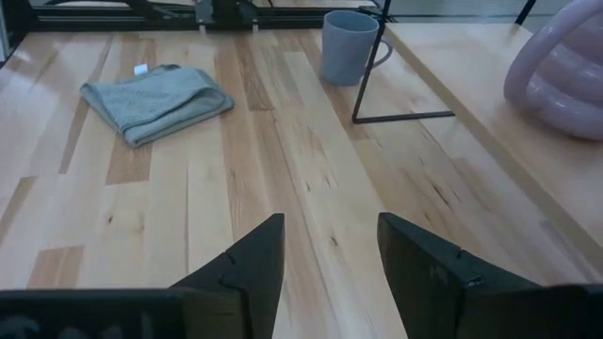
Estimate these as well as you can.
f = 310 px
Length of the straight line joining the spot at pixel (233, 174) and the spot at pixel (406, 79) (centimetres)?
38.5
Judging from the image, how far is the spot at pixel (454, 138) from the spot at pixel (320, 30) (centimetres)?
39.6
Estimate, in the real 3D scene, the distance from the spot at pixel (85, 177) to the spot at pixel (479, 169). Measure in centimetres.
49.9
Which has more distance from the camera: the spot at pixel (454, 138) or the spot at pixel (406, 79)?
spot at pixel (406, 79)
